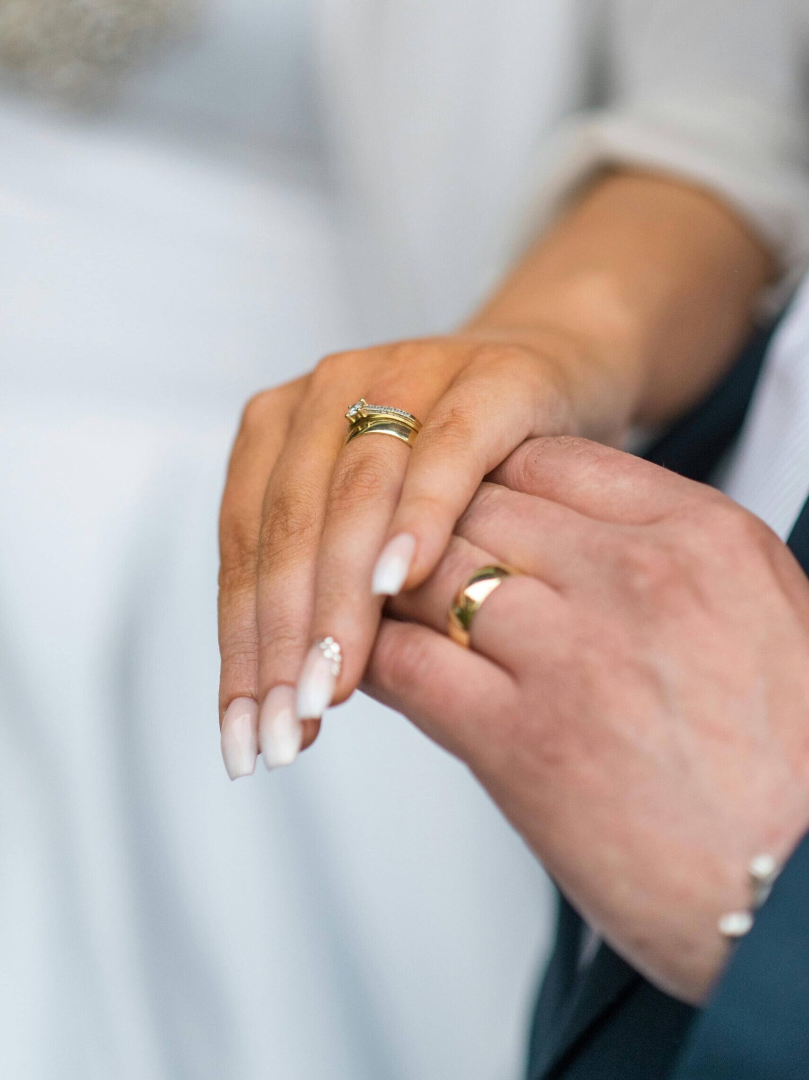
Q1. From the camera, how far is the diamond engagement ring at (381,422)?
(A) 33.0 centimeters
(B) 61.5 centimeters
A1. (A) 33.0 centimeters

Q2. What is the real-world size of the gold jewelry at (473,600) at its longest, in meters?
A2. 0.020 meters.

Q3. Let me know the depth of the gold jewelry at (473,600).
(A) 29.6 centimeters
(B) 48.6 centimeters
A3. (A) 29.6 centimeters

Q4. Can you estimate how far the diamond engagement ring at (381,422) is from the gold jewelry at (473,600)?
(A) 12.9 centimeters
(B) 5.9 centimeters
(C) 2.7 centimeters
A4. (B) 5.9 centimeters

